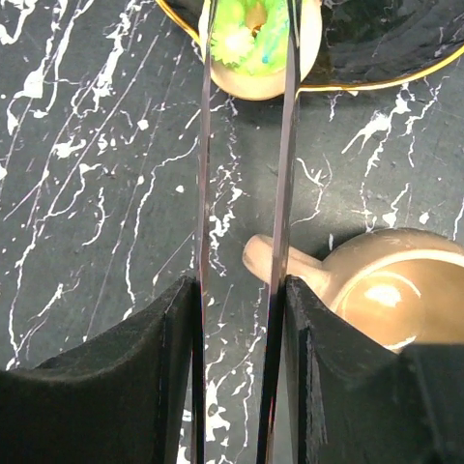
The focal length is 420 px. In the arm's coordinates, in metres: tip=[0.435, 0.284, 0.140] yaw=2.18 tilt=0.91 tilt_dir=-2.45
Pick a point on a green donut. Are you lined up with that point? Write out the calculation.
Green donut: pixel (261, 39)
Where the gripper would land if lowered straight down: (253, 276)
Offset right in the picture ≈ 0.005 m
Offset up in the picture ≈ 0.109 m
Picture right, in the arm's axes = (cos(yaw), sin(yaw)) = (cos(2.18), sin(2.18)) = (-0.572, 0.820)
Picture up, in the arm's axes = (-sin(yaw), cos(yaw)) = (-0.820, -0.572)
Move = offset right × picture right + offset up × picture up = 0.005 × (-0.572, 0.820) + 0.109 × (-0.820, -0.572) = (-0.092, -0.058) m
Goal = tip + move = (0.435, 0.284) + (-0.092, -0.058) = (0.343, 0.226) m
Distance to move = √((-0.092)² + (-0.058)²) = 0.109 m
Lined up (within 0.02 m)? 0.109 ≥ 0.02, so no
